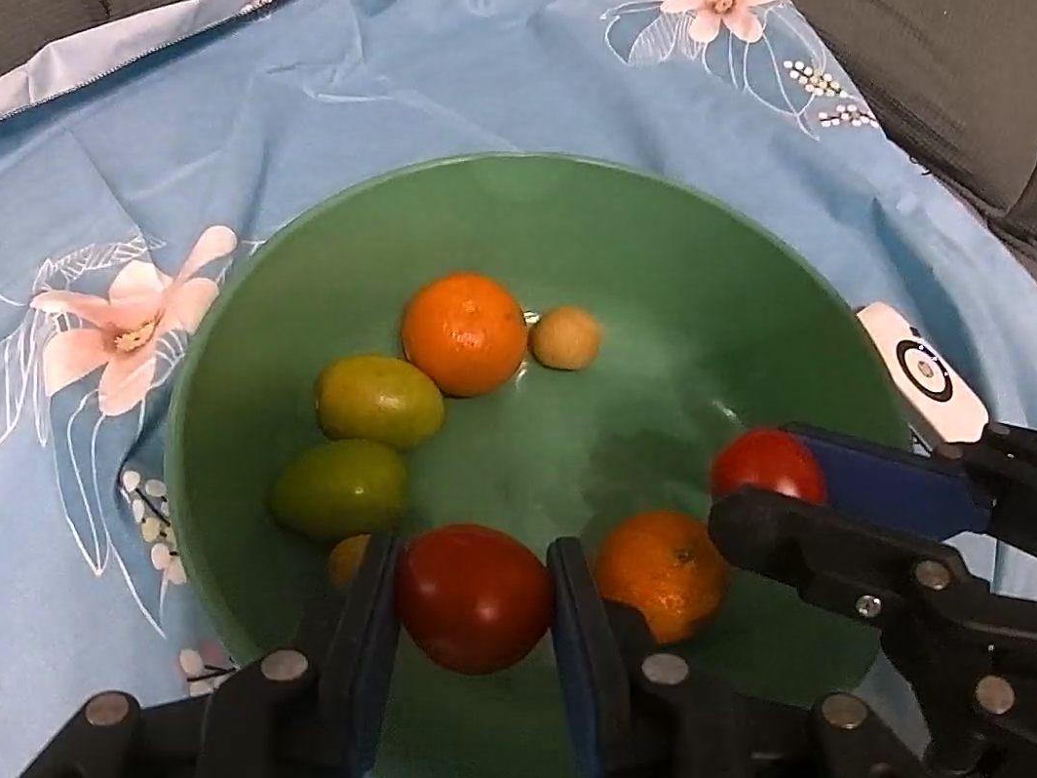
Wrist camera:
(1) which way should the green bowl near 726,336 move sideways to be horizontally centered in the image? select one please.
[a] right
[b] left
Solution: b
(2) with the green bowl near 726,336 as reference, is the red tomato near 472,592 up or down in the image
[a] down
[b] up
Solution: a
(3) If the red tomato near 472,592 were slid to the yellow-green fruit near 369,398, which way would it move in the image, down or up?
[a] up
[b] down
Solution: a
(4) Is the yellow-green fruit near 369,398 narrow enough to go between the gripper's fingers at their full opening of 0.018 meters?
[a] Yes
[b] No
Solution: b
